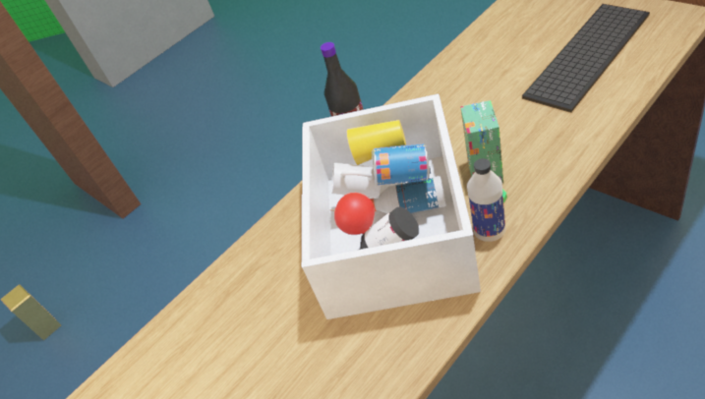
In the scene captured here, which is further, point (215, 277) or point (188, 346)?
point (215, 277)

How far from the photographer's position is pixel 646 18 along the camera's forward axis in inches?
63.99

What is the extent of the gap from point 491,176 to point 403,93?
560 millimetres

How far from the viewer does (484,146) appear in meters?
1.28

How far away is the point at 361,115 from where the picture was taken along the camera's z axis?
1.35 meters

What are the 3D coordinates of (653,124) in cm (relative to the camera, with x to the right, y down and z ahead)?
(95.2, -23.8, 196.5)

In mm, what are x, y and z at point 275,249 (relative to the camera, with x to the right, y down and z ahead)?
(-167, 108, 1375)

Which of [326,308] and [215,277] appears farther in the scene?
[215,277]

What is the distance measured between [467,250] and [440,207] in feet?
0.86

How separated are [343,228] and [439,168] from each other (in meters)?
0.35

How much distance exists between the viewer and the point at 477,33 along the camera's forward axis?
176.0 cm

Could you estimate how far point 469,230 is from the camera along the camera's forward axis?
42.03 inches

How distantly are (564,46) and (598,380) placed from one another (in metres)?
0.98

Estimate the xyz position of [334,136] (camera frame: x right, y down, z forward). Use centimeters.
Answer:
(-3.9, -14.0, 139.1)

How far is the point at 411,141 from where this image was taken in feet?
4.63

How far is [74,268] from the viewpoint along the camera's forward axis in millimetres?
2703

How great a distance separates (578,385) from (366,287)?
103.4cm

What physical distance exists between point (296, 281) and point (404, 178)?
0.31 metres

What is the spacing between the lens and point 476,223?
4.047 ft

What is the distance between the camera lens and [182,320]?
1298 millimetres
